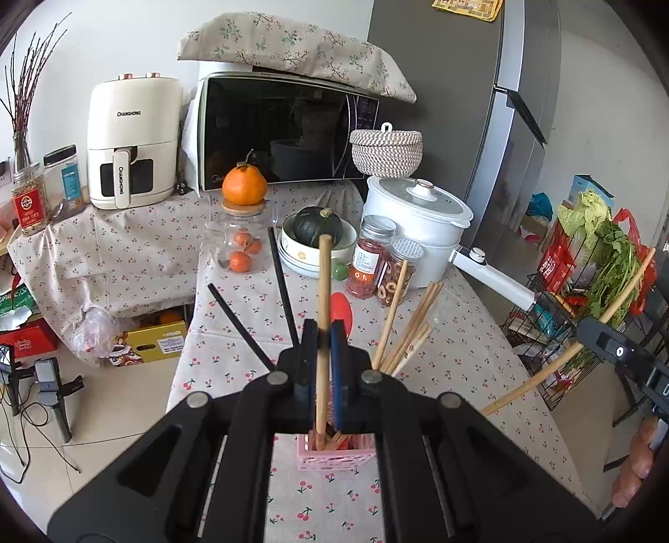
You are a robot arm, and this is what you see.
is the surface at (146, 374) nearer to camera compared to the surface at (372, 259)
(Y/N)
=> N
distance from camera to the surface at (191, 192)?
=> 21.1 inches
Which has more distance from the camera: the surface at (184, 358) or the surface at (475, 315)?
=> the surface at (475, 315)
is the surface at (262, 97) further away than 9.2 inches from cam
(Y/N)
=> Y
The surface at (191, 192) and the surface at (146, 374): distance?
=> 19.7 inches
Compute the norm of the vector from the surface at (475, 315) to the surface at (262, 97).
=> 24.9 inches
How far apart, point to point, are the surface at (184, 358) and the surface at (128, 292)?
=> 12.4 inches
